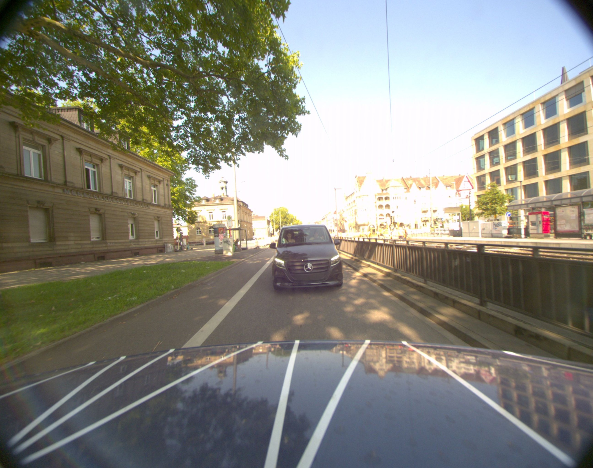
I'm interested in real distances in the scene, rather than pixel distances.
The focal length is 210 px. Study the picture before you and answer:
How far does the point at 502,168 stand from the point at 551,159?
21.7ft

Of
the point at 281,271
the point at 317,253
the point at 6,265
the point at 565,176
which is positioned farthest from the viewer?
the point at 565,176

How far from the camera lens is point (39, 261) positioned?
12.3m

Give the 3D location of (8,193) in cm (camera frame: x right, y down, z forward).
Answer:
(-1550, -230, 1116)

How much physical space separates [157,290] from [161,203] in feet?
70.5

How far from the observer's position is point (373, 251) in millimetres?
7650

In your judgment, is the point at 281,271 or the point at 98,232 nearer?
the point at 281,271

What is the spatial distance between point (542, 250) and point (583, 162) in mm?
28482

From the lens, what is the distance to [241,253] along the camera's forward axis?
1924 cm

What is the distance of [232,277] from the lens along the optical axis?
8656mm

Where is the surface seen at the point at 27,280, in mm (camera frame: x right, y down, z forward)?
(-12172, 1967, 9371)

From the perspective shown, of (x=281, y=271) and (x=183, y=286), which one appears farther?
(x=183, y=286)

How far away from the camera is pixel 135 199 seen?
2002 cm

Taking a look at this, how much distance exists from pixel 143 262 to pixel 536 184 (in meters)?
50.7

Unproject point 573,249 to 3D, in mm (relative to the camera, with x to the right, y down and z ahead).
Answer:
(13500, 639, 10180)

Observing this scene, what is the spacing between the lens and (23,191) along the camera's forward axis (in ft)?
38.7

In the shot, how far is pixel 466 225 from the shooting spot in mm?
22074

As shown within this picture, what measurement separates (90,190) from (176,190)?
12.3 meters

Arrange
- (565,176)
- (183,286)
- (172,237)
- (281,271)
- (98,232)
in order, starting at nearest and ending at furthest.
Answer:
(281,271)
(183,286)
(98,232)
(172,237)
(565,176)

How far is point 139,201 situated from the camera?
67.3ft

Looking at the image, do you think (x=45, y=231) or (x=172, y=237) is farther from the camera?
(x=172, y=237)

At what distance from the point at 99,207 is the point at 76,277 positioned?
9.33m

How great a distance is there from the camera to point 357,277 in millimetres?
7410
